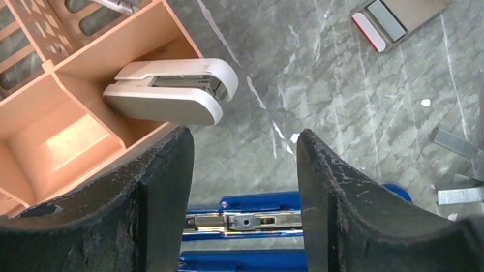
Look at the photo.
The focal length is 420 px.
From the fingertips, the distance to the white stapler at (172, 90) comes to thirteen centimetres.
